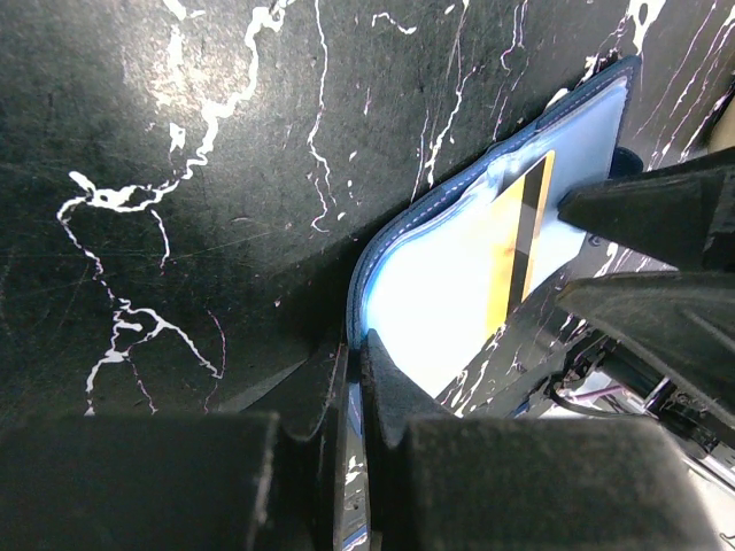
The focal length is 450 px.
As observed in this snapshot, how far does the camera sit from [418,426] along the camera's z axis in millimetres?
34

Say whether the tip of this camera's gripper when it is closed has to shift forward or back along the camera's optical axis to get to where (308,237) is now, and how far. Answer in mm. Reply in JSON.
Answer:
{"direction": "back", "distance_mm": 33}

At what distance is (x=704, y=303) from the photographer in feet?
0.45

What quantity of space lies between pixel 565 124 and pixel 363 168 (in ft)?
0.28

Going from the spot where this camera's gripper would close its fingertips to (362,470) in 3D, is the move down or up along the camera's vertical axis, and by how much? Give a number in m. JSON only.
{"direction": "down", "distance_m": 0.080}

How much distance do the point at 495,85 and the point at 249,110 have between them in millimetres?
77

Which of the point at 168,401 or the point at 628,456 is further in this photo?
the point at 168,401

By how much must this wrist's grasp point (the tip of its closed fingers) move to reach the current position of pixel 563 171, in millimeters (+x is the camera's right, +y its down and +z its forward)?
(80, -60, 22)

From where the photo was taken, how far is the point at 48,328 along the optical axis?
8.6cm

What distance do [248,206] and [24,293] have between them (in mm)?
45

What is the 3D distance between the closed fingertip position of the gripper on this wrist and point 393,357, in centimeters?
1.7

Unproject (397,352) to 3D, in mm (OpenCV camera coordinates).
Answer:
(13, 26, 156)

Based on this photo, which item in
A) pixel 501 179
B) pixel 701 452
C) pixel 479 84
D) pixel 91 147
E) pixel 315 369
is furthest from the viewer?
pixel 701 452

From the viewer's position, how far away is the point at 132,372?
105 millimetres

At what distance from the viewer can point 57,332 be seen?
0.287 ft

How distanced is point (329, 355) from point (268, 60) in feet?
0.22

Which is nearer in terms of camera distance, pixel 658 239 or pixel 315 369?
pixel 315 369

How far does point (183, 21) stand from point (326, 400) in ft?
0.23

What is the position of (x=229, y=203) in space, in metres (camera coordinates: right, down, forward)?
(-0.028, -0.016, 0.096)

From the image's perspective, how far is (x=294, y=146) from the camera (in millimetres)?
98

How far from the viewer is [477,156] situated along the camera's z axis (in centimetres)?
14.3

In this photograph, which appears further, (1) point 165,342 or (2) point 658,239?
(2) point 658,239

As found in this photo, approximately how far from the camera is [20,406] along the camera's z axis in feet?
0.30

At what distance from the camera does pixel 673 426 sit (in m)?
0.40

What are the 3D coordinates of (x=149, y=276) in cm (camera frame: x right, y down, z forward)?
(-4.4, -0.1, 9.4)

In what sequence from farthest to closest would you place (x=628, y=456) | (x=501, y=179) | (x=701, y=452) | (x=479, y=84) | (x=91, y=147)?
(x=701, y=452) > (x=501, y=179) > (x=479, y=84) > (x=91, y=147) > (x=628, y=456)

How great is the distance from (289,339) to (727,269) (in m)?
0.19
